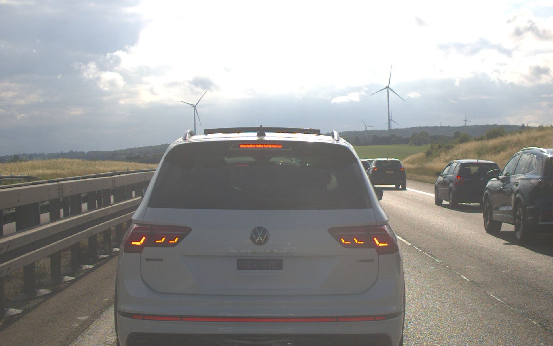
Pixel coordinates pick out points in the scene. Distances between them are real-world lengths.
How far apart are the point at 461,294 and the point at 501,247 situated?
19.9 feet

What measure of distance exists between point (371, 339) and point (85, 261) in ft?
29.0

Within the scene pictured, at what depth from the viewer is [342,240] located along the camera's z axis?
219 inches

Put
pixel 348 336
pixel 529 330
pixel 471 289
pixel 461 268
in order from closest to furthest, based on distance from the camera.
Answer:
1. pixel 348 336
2. pixel 529 330
3. pixel 471 289
4. pixel 461 268

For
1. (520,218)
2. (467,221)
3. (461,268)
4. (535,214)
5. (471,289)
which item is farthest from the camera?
(467,221)

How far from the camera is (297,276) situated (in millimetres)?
5634

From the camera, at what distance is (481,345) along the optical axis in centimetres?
790

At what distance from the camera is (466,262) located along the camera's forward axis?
45.8ft

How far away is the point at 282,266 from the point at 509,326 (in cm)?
358

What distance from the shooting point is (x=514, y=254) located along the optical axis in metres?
15.1

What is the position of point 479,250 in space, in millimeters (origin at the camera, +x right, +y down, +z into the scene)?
(3277, 1280, 15740)

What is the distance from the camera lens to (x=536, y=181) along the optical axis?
16.1 meters

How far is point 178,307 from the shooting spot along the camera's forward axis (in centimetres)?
557

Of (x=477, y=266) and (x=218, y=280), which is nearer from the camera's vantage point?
(x=218, y=280)

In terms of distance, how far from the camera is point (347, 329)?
220 inches

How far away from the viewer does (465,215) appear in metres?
25.2

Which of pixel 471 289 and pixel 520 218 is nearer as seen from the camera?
pixel 471 289

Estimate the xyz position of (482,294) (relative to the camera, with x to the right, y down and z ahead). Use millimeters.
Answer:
(2246, 1346, 10675)

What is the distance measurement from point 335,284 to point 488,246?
11297 mm

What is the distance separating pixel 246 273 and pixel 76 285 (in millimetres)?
6776

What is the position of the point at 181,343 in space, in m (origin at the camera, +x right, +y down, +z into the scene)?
(-0.54, 1.00, 5.70)

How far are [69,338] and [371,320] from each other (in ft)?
11.3

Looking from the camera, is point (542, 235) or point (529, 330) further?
point (542, 235)
